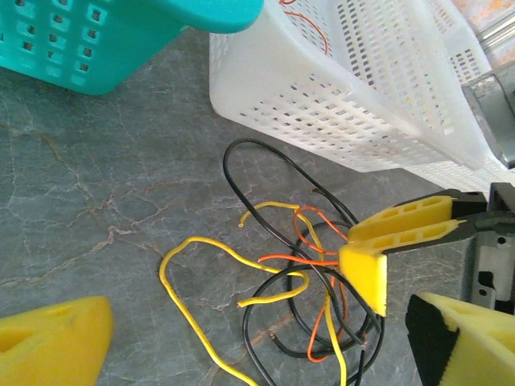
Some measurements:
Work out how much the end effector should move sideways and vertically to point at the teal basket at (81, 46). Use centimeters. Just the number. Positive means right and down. -7.3, -7.0
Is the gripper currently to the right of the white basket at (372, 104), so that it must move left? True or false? false
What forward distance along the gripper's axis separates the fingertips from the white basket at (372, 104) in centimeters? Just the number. 10.6
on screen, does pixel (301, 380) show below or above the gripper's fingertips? below
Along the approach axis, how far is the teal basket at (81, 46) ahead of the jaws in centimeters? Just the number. 7.3
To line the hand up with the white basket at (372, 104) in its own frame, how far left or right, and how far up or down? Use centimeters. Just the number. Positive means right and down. 6.2, -4.1
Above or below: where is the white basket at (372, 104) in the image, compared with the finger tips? above
